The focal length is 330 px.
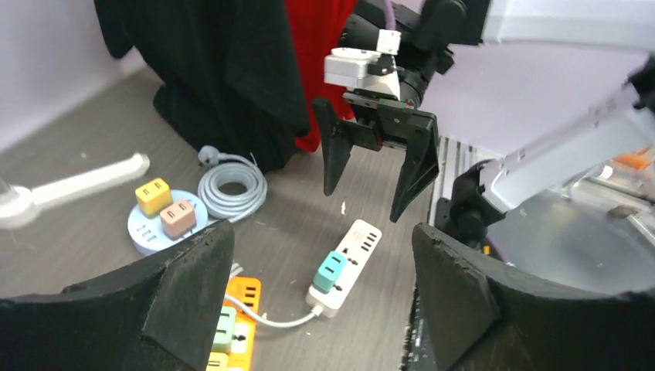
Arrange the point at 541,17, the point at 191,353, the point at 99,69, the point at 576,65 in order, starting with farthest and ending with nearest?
the point at 99,69 → the point at 576,65 → the point at 541,17 → the point at 191,353

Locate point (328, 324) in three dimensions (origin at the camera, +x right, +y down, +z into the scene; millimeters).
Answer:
(2, 189, 460)

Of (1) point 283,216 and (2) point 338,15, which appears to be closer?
(2) point 338,15

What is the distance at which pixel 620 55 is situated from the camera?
577 mm

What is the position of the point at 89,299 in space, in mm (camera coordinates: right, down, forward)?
(-44, 21, 61)

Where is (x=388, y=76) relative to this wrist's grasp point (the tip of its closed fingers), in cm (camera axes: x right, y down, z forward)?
(5.8, -11.8, 15.3)

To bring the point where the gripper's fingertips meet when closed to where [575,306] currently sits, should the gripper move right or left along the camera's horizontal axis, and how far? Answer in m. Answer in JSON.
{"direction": "right", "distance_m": 0.041}

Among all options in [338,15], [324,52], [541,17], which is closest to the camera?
[541,17]

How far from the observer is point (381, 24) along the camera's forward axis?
362 mm

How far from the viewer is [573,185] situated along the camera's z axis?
777mm

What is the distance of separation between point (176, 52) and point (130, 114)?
0.689 ft

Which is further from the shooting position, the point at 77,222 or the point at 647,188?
the point at 647,188

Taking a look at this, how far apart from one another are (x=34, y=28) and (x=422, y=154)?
651 mm

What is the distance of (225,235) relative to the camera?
0.136m

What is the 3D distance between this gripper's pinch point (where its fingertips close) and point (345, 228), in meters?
0.429

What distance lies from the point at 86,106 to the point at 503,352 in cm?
78.7

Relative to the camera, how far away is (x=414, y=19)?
0.366 m

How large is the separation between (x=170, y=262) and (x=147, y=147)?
1.945 feet

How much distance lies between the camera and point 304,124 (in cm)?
39.7

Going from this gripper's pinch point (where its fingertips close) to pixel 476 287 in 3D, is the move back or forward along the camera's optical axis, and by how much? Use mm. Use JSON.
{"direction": "back", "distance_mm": 65}

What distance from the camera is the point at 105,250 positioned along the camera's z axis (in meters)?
0.465

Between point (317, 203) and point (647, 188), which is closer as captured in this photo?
point (317, 203)

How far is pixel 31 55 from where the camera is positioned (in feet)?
1.801

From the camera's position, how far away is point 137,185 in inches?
21.46

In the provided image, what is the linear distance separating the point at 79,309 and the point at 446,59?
0.389 meters

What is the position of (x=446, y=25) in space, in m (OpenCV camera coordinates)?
(0.116, -0.159, 0.324)

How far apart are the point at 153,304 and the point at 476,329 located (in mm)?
81
